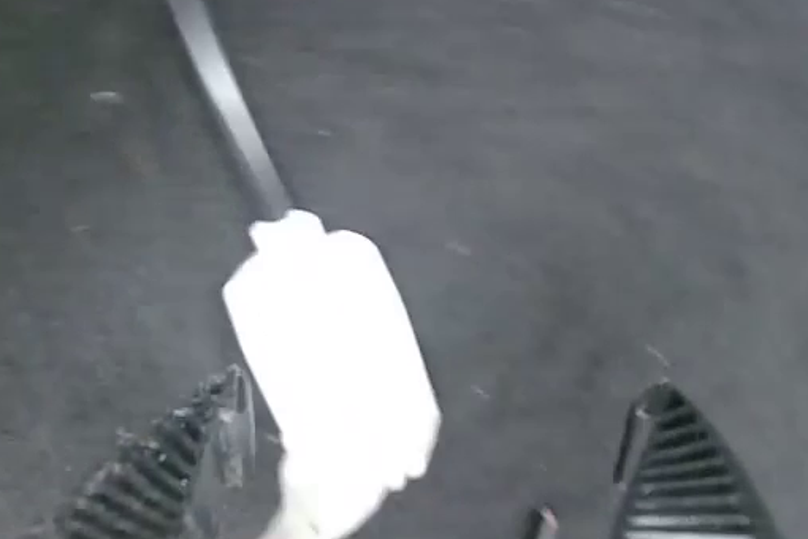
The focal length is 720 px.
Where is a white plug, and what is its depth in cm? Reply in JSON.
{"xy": [327, 378], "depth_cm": 16.9}
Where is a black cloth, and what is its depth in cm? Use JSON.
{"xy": [572, 116], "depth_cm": 14.3}
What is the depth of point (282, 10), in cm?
13.5
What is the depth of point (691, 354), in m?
0.169
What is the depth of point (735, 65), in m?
0.138
